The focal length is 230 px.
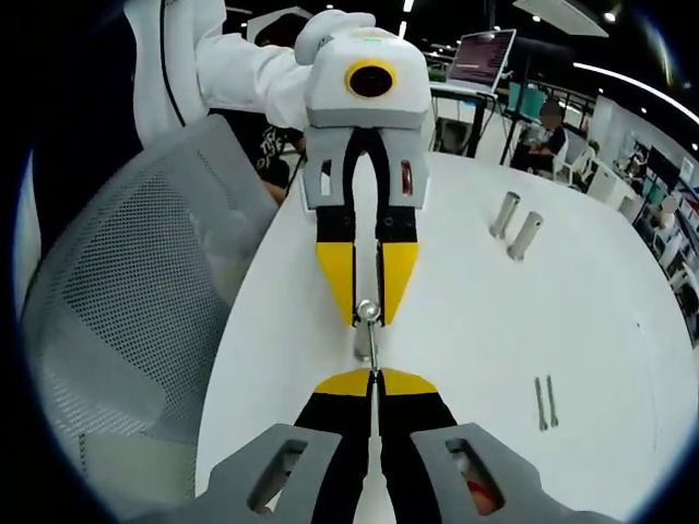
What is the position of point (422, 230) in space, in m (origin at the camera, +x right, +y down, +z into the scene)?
(0.072, -0.045, 0.275)

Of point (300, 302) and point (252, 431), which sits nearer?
point (252, 431)

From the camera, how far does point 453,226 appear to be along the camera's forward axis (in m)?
0.284

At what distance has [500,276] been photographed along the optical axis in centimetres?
22.8

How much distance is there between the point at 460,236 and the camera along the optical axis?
0.892ft

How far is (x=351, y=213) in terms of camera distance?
5.06 inches

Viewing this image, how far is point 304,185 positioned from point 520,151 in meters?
2.314

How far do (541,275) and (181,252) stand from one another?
405mm

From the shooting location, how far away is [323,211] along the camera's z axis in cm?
12.7

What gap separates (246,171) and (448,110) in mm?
1956

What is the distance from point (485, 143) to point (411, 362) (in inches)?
83.23

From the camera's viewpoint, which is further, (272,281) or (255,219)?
(255,219)

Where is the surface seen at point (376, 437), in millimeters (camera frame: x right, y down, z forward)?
(9, 116, 128)

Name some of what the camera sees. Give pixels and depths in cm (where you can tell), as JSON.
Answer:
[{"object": "metal pin", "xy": [369, 312], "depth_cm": 12.5}, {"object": "cotter pin", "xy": [371, 350]}]

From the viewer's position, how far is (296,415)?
0.446 ft

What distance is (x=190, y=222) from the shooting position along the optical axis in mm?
185

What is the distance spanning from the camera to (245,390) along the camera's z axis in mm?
144

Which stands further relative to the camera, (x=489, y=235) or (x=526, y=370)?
(x=489, y=235)
